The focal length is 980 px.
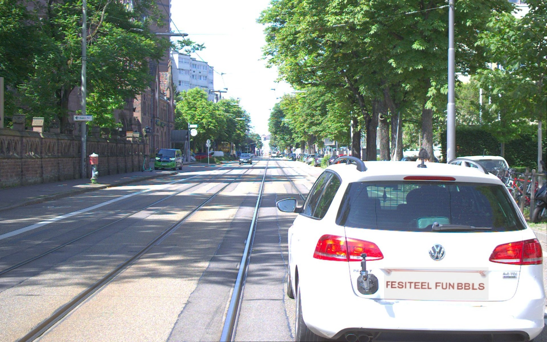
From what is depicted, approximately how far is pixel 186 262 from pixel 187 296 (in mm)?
3237

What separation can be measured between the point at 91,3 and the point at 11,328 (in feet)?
169

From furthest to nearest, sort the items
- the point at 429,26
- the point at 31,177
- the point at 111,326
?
the point at 31,177 > the point at 429,26 > the point at 111,326

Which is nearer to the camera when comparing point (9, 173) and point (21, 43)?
point (9, 173)

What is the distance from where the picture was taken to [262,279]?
473 inches

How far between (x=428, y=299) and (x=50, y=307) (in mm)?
4736

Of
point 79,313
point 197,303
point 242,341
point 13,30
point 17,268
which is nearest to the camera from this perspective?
point 242,341

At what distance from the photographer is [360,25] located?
3944 cm

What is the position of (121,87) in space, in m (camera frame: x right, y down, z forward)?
(-9.13, -4.81, 59.37)

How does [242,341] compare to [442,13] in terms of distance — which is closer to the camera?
[242,341]

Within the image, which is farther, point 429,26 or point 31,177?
point 31,177

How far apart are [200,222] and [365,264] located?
1476cm

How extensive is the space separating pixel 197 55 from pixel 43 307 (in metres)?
50.4

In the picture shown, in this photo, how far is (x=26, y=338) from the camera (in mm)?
8119

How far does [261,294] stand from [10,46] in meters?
35.5

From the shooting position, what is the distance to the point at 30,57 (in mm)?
48874

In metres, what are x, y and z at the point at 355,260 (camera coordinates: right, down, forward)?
(0.55, 0.61, 6.42)

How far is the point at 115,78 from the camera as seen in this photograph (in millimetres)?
56188

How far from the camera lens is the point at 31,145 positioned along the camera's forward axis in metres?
39.2

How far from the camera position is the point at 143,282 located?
11302 millimetres

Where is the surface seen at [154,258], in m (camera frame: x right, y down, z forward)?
(-1.71, 1.32, 14.25)

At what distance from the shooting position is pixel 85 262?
13.7 m

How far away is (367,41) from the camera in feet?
142
